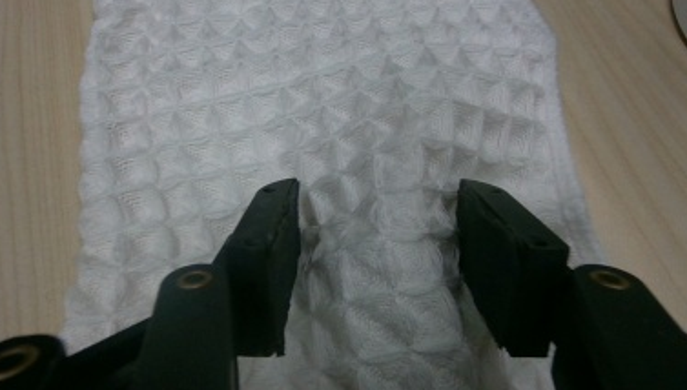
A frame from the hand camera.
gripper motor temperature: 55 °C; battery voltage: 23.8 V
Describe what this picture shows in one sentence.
Two black gripper fingers are over a white, waffle-textured cloth lying on a light wood-grain surface.
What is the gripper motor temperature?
The gripper motor temperature is 55 °C.
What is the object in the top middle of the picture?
A white waffle-textured towel
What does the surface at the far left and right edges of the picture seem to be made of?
It seems to be made of light-coloured wood or a wood-look material.
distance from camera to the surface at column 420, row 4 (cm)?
14.2 centimetres.
